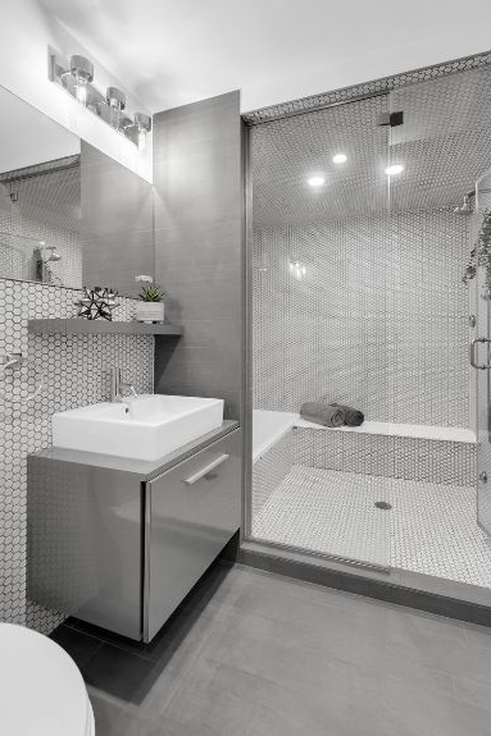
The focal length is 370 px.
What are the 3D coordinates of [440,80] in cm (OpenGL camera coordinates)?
(90, 134, -152)

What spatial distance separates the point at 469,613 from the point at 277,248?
6.36ft

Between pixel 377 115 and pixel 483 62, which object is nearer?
pixel 483 62

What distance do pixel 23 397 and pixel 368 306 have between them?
1.65 metres

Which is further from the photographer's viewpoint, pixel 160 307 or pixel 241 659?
pixel 160 307

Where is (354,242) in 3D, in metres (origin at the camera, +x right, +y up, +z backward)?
(0.61, 0.70, -1.95)

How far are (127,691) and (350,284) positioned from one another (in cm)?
193

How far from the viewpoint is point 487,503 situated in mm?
2127

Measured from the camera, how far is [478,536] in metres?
2.07

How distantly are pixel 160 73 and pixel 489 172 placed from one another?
1.82 meters

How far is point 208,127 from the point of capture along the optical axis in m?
1.96

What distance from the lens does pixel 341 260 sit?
1983 millimetres

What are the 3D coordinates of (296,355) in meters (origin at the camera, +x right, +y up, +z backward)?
(0.31, 0.09, -2.17)

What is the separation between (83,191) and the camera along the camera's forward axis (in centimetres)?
169

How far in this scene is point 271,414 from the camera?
2.23 metres

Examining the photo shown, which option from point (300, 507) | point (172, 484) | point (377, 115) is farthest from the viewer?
point (300, 507)

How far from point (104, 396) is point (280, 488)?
4.07 feet

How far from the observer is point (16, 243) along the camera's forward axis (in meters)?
1.40

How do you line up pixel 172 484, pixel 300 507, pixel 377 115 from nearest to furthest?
1. pixel 172 484
2. pixel 377 115
3. pixel 300 507

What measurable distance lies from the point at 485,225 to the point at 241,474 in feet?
6.33

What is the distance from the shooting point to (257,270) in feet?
6.67

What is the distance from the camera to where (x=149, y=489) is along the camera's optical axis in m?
1.27
